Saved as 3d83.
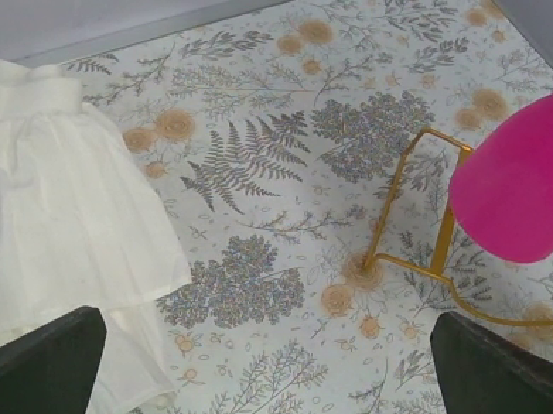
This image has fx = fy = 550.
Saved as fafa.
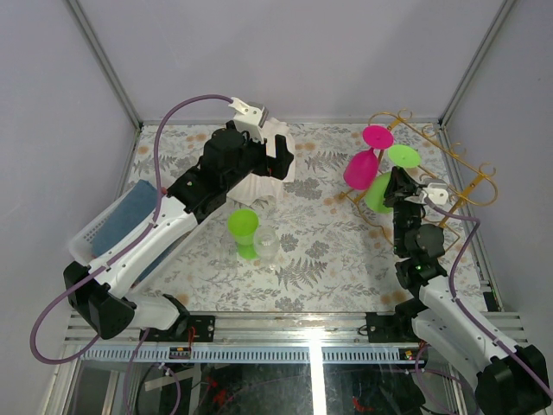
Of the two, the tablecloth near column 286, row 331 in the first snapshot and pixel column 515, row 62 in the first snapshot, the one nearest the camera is the tablecloth near column 286, row 331 in the first snapshot.
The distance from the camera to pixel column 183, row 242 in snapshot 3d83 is 503 millimeters.
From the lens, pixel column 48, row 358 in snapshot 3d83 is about 113 millimeters away.
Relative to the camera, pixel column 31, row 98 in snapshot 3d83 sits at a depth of 484 millimeters.
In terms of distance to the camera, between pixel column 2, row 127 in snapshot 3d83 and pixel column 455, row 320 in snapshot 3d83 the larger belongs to pixel column 2, row 127 in snapshot 3d83.
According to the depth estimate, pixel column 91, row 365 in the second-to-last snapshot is 138 millimeters from the camera.
